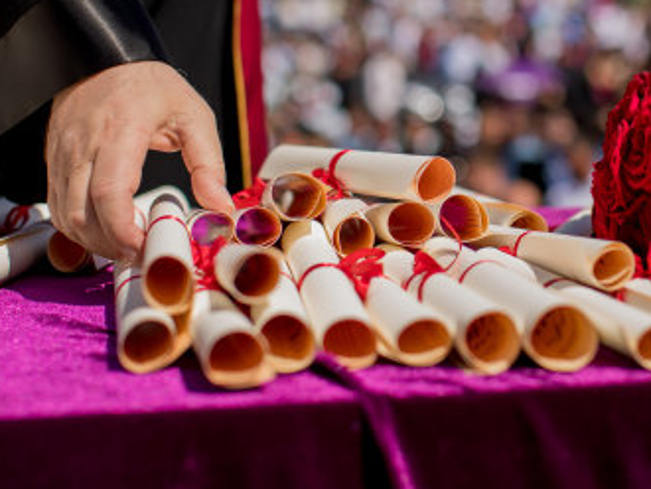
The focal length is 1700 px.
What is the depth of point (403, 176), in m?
1.426
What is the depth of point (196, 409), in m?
1.171
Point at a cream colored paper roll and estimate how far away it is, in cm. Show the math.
Pixel: (369, 170)
Edges: (267, 156), (452, 182)
Size in pixels = sqrt((452 - 267)^2 + (182 - 156)^2) = 187 px
True size: about 16.0 cm
Depth = focal length * true size / size in pixels = 1700 * 16.0 / 187 = 145.5 cm
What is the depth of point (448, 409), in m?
1.202
